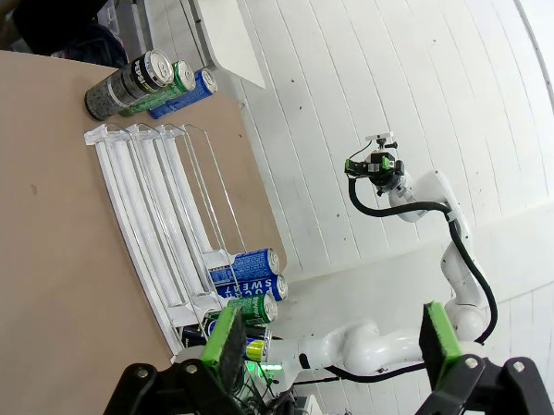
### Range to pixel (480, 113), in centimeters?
166.6 centimeters

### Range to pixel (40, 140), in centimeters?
34.9 centimeters

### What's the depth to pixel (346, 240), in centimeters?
203.1 centimeters

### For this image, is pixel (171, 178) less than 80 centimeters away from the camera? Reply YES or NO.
YES

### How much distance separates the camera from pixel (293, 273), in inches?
85.3 inches

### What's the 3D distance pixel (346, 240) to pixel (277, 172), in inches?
23.8 inches

